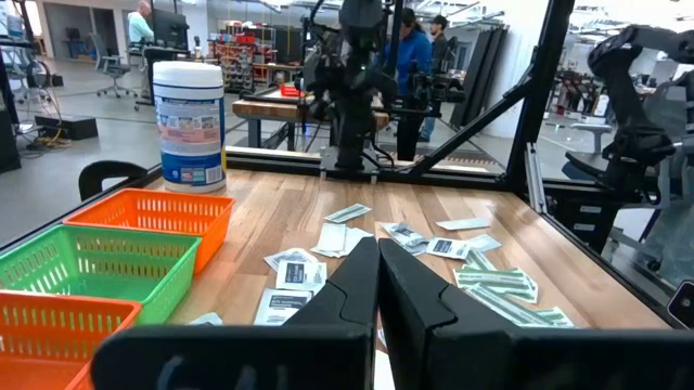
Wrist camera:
- When adding a border on one side to centre the orange basket at (56, 326), which side gets the border, right or left?
- left
- Suppose the lens faces south horizontally: is the orange basket at (56, 326) more to the east or west of the image centre?
- east
- To put the green basket at (121, 264) dead centre, is aiming the camera a bit more to the right the correct fix?
- no
- To centre the green basket at (121, 264) in view, should the wrist camera pan left or right?
- left
